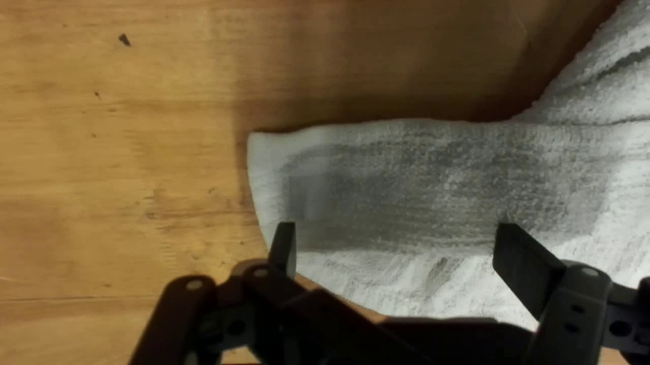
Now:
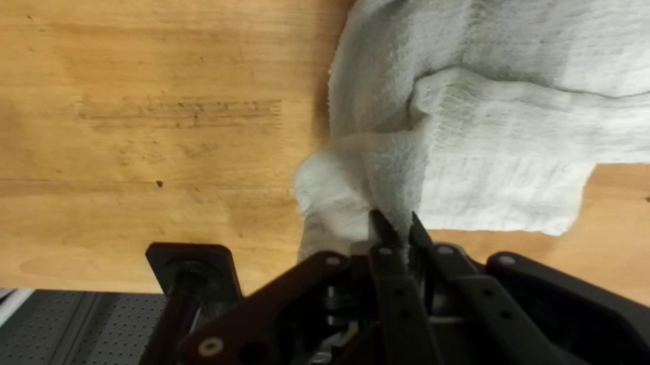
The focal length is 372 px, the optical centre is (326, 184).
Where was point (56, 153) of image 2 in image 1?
[107, 263]
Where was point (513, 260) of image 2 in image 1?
on the gripper
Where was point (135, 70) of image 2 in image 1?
[231, 154]
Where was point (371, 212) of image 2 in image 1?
moved
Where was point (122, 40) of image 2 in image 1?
[220, 117]
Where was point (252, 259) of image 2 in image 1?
out of view
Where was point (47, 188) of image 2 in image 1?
[89, 307]
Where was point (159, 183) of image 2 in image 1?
hidden
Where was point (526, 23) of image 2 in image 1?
out of view
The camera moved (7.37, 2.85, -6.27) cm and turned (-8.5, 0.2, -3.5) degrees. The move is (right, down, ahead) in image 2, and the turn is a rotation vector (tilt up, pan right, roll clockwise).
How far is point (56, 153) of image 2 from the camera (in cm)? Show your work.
Match in image 1: (107, 263)
Lens distortion: small
Without the rotation = (107, 263) rotated by (8.5, -0.2, 3.5) degrees = (106, 194)
Shift in x = 106 − 56 = 50 px
Pixels from centre = 106 − 326 = -220 px
Depth = (focal length × move right − pixels from centre × move ahead) / shift = (372 × 7.37 − (-220) × (-6.27)) / 50 = (2741.64 − 1379.4) / 50 = 1362.24 / 50 = 27.2 cm
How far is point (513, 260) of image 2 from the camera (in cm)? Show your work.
Match in image 1: it moves with the camera, so can't triangulate
Depth ≈ 11.9 cm
